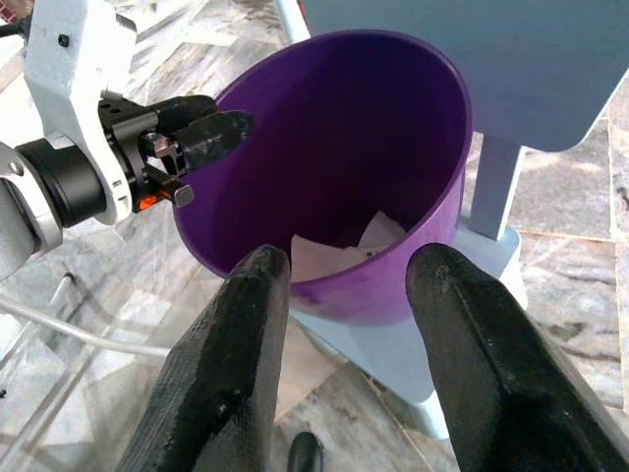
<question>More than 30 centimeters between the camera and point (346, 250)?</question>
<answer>Yes</answer>
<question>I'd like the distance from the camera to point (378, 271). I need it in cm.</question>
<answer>Depth: 28 centimeters.</answer>
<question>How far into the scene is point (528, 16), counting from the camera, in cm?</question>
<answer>Maybe 34 centimeters.</answer>
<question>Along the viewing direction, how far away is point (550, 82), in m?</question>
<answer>About 0.36 meters.</answer>
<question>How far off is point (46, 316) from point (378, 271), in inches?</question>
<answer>It comes to 36 inches.</answer>
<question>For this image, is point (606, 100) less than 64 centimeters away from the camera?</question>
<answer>Yes</answer>
